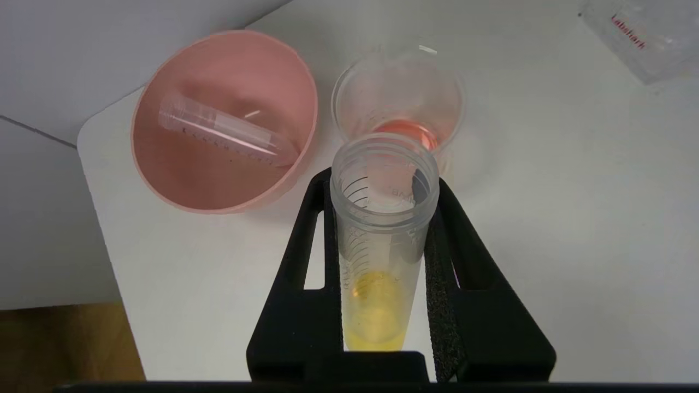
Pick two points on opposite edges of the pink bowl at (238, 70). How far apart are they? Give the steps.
Physical span ≈ 14.4 cm
Edges: (132, 121), (315, 121)
Span in pixels = 315 − 132 = 183 px
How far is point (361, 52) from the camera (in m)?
0.347
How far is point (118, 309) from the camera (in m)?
1.182
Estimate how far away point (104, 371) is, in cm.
114.0
